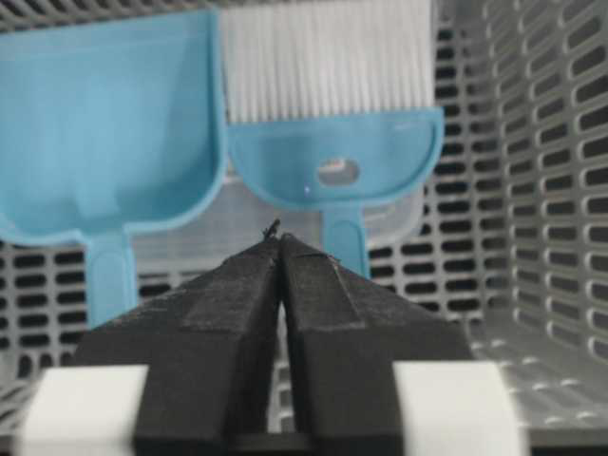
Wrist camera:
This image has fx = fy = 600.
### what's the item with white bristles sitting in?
a grey slatted basket

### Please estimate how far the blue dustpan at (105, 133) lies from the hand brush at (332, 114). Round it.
Approximately 0.14 m

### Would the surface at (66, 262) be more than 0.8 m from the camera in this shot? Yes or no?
No

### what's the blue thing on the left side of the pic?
a dustpan

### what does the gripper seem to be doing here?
It seems to be picking up or placing cleaning tools in a basket.

